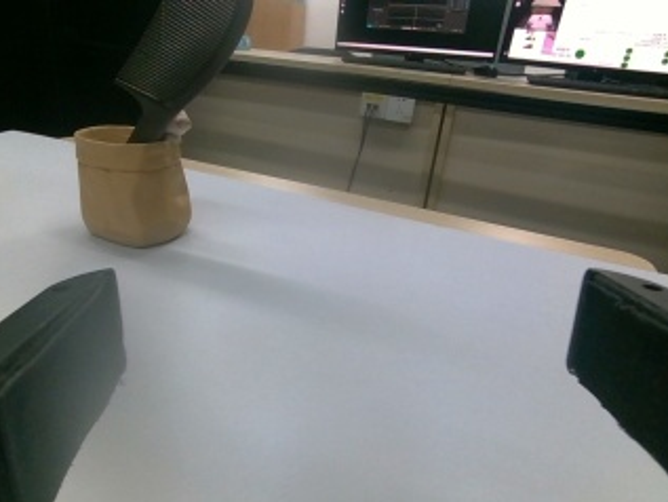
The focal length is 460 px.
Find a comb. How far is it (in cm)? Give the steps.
Pixel: (186, 45)
Endpoints: (140, 40), (209, 82)
Apparent size = √((209 − 140)² + (82 − 40)²) = 81 px
Actual size ≈ 5.2 cm
Depth = focal length × actual size / apparent size = 460 × 5.2 / 81 = 29.5 cm
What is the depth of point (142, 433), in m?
0.193
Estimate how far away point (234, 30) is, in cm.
28.7
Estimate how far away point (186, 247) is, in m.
0.354
